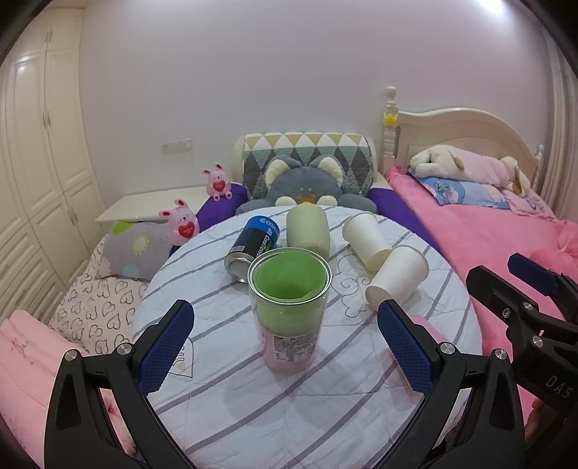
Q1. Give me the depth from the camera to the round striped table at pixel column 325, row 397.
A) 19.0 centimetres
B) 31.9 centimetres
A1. A

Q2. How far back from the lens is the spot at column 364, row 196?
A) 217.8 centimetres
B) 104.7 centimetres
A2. B

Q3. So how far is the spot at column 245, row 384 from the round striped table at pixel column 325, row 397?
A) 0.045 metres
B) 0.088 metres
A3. B

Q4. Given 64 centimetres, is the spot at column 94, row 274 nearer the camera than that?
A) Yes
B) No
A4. B

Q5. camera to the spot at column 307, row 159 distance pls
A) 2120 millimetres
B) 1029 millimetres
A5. B

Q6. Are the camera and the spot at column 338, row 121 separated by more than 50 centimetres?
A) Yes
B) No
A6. A

